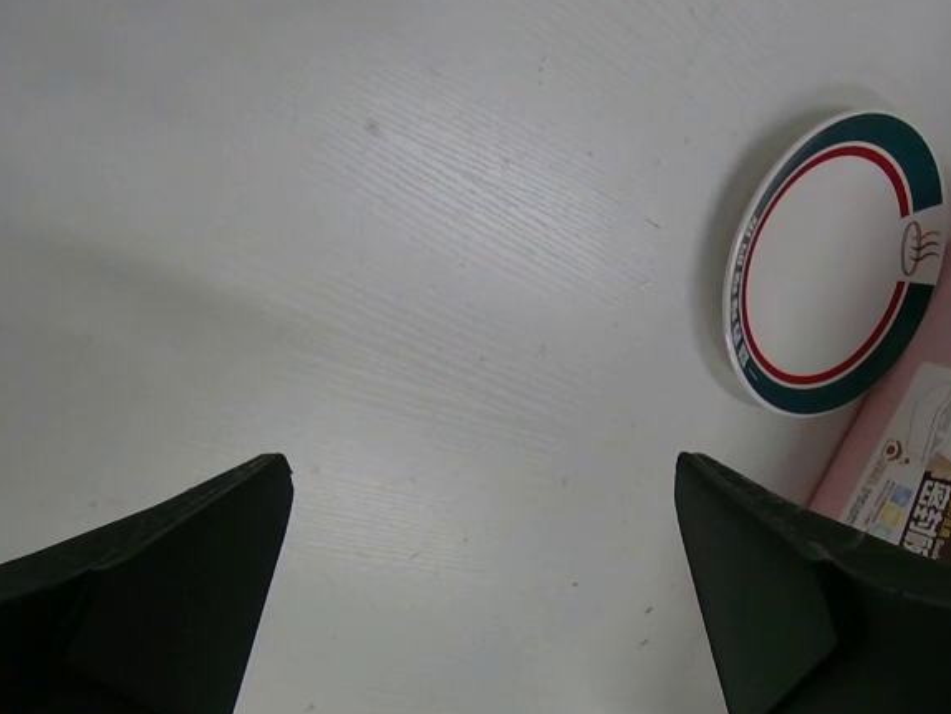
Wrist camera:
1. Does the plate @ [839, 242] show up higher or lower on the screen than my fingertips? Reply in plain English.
In the photo, the plate @ [839, 242] appears higher than the fingertips.
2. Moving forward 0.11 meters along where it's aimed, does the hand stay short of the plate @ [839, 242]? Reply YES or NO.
YES
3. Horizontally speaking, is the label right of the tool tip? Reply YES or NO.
YES
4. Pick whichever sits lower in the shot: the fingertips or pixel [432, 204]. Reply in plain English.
In the shot, the fingertips appear lower than pixel [432, 204].
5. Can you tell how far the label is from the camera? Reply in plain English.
Around 0.379 meters.
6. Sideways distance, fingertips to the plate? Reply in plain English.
Best guess: 0.207 meters to the right.
